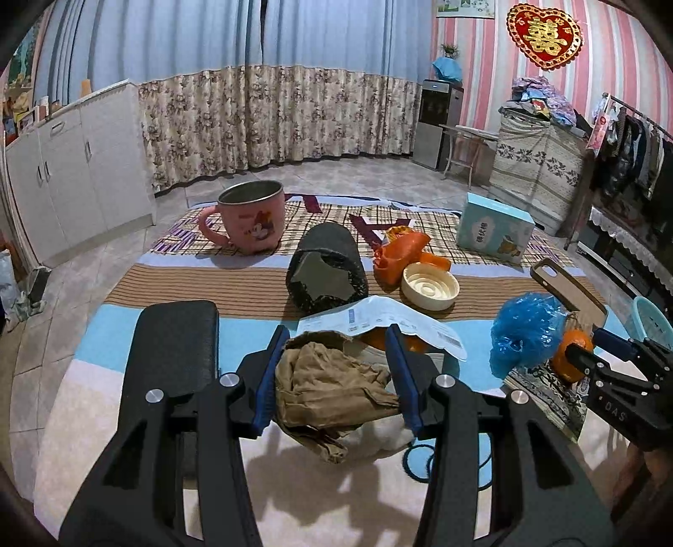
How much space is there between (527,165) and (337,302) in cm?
221.0

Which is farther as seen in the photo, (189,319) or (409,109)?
(409,109)

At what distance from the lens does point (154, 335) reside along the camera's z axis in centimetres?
17.1

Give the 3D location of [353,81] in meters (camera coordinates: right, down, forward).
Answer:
(0.171, -1.831, 2.084)

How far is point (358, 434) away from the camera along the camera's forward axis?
4.79 inches

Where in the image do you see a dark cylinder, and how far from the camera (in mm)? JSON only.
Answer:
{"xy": [326, 268], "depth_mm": 208}

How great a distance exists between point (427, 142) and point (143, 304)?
2.987 meters

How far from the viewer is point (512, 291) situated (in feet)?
0.888

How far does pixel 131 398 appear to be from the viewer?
12.4cm

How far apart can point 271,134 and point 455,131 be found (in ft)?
5.890

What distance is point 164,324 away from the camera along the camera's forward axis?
183mm

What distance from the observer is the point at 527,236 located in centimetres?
29.4

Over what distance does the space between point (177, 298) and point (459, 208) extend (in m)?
1.913

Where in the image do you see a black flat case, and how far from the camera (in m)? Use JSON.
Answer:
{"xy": [173, 349], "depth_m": 0.166}

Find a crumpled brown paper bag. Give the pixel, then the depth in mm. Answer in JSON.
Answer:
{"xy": [328, 386], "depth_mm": 89}

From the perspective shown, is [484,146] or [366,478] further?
[484,146]

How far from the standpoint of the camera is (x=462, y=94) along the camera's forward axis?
2.156 m

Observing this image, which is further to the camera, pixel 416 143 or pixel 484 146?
pixel 416 143

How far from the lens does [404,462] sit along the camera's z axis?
0.412 ft

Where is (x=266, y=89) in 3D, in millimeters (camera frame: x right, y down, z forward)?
(-579, -1480, 1739)

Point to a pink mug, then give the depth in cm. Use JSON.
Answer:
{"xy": [251, 216], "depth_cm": 26.2}
